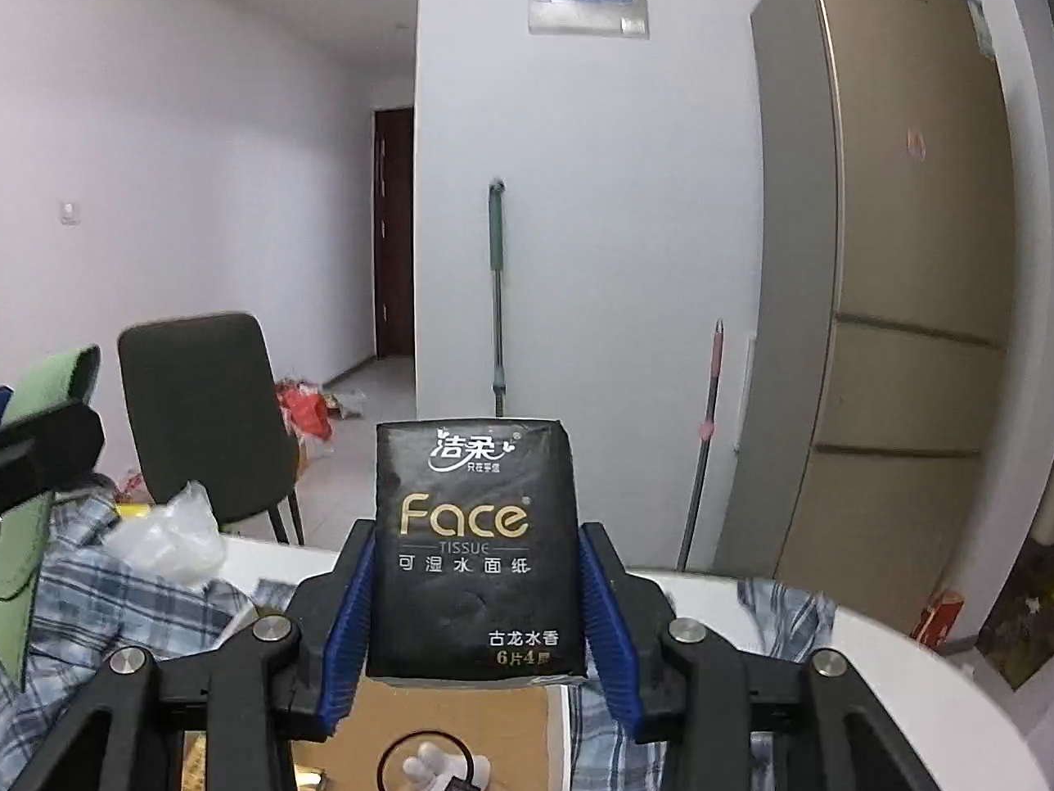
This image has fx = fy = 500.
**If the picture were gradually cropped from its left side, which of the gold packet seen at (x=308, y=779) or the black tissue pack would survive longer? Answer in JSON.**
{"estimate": "the black tissue pack"}

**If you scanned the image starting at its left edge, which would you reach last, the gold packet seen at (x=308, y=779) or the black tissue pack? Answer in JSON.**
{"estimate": "the black tissue pack"}

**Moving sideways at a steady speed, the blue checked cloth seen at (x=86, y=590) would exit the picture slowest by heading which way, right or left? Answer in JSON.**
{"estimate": "right"}

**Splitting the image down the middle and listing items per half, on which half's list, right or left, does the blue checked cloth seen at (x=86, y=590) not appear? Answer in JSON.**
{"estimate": "right"}

